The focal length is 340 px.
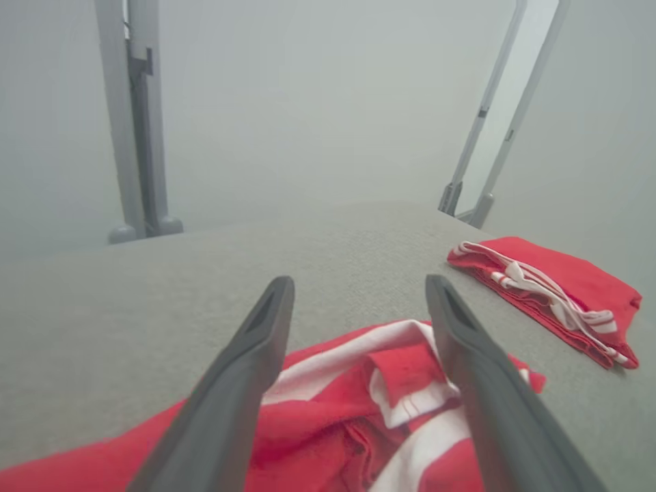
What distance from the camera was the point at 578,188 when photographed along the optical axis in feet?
2.855

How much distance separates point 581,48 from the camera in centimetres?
80.9

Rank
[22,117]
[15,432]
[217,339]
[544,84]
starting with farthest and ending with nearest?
[544,84] > [22,117] > [217,339] > [15,432]

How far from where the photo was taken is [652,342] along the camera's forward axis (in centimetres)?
32.4

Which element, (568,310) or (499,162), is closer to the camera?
(568,310)

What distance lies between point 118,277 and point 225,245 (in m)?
0.094

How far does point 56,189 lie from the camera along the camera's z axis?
50.4 cm

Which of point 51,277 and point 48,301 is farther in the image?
point 51,277

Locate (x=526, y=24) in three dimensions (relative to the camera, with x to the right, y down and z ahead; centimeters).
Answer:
(55.2, -62.1, 88.7)

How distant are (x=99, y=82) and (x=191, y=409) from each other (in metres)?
0.560

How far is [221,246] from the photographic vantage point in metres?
0.333

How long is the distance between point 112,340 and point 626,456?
1.136 ft

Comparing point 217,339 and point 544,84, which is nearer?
point 217,339

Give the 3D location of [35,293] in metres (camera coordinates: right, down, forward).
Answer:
(-0.194, 0.032, 0.236)

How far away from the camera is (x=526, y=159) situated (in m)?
0.955

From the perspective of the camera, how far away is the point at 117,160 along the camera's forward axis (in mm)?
545

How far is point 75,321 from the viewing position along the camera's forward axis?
0.218 meters

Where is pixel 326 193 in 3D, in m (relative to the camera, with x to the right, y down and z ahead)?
(-0.002, -0.133, 0.861)

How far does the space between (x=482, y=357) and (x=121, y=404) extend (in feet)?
0.592

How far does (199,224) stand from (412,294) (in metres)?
0.507

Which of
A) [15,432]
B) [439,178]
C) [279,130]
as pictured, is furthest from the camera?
[439,178]

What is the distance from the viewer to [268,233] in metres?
0.375

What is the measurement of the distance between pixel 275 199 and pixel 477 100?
0.776 m
